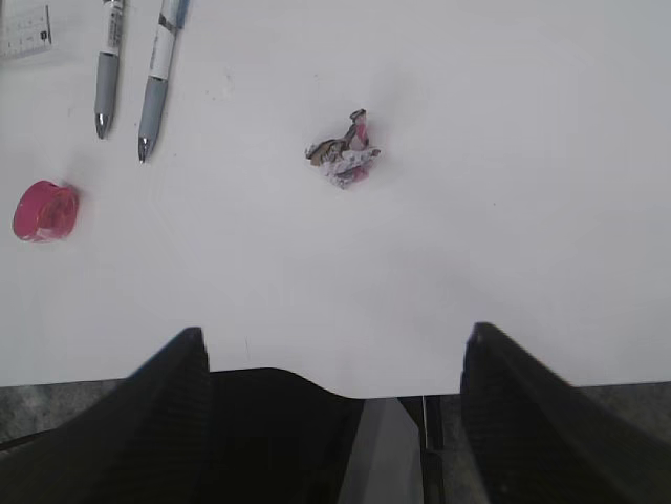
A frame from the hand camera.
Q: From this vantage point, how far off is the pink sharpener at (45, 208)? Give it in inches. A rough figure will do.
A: ~13 inches.
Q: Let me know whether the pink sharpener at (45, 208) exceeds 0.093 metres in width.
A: No.
